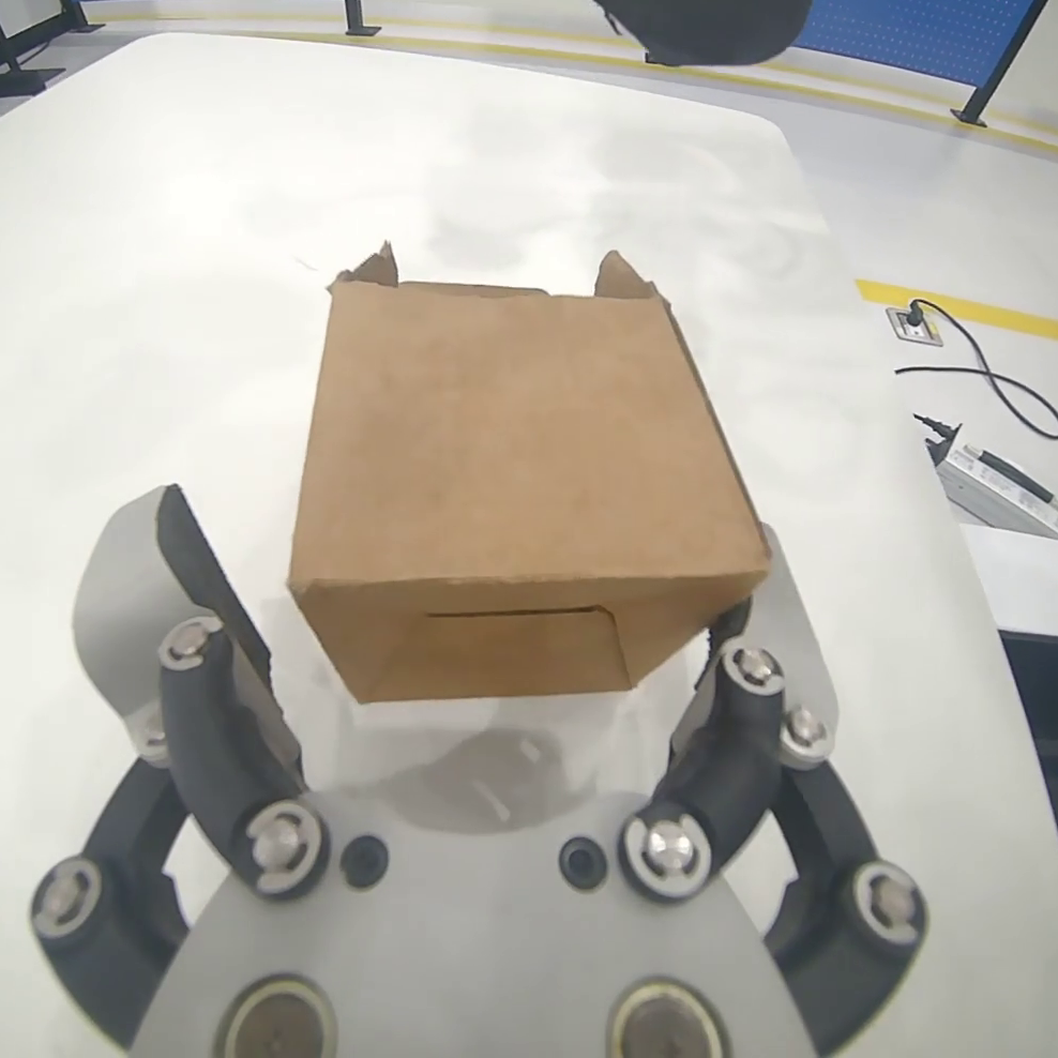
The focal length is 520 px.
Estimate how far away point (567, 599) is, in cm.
9.1
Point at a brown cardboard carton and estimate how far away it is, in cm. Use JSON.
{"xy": [524, 505], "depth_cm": 9.3}
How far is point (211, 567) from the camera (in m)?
0.097
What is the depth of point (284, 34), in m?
2.294
